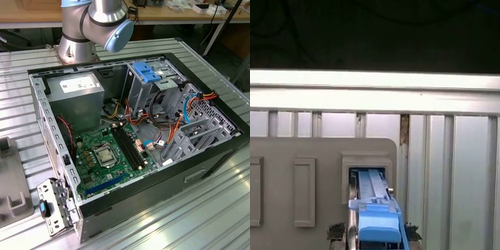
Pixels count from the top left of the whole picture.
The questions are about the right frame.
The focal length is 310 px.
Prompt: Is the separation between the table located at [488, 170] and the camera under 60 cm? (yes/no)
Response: Yes

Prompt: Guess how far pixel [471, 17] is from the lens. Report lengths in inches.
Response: Roughly 44 in.

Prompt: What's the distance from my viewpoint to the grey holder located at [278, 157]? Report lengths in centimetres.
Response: Around 27 cm.

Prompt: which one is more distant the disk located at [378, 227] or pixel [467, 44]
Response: Pixel [467, 44], it's more distant.

